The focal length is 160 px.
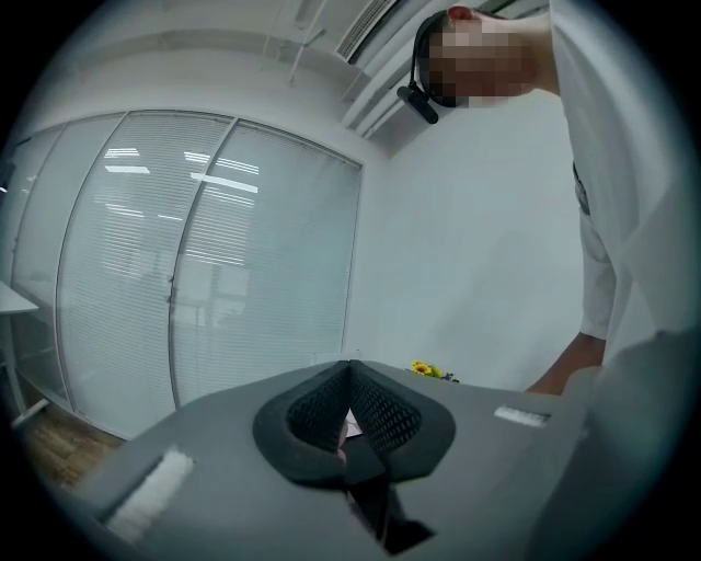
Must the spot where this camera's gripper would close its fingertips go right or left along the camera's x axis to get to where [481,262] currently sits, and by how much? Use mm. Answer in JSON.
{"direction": "right", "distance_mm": 636}

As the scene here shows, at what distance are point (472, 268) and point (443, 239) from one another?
0.255 metres

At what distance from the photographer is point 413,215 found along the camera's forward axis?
1.092 meters

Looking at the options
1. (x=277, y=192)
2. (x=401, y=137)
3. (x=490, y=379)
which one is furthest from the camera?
(x=401, y=137)

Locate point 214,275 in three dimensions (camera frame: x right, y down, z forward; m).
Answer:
(-0.748, -0.022, 0.753)

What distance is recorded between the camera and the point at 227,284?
2.593 feet

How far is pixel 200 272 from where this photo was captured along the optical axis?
2.340 feet

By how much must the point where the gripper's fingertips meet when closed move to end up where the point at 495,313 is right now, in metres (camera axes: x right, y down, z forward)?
(0.651, 0.104, 0.494)

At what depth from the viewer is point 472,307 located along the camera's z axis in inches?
27.65

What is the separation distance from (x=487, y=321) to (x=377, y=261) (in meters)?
0.851

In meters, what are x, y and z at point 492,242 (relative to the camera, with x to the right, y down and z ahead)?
(0.685, -0.179, 0.649)

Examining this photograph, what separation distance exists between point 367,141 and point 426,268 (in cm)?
131.4

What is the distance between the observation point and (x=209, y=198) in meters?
0.721

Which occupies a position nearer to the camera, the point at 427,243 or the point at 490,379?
the point at 490,379

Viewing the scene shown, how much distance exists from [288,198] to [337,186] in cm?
39.6

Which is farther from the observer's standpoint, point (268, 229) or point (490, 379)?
point (268, 229)

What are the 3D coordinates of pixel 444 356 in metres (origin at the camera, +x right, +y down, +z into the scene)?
(0.502, 0.417, 0.776)

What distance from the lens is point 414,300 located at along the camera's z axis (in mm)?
1004

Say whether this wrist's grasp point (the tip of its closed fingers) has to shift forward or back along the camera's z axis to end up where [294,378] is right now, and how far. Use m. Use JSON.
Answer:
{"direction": "back", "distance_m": 0.030}

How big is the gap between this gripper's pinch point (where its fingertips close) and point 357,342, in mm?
1137

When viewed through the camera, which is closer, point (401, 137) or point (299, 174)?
point (299, 174)

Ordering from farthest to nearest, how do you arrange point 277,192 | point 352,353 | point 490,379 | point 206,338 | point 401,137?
point 401,137 > point 352,353 > point 277,192 > point 206,338 > point 490,379

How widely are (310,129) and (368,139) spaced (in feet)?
1.899

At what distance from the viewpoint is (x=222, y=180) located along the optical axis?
2.475 ft

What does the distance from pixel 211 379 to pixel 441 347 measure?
132.9cm

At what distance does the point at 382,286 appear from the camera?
1268mm

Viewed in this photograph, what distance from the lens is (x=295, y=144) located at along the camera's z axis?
3.213 feet
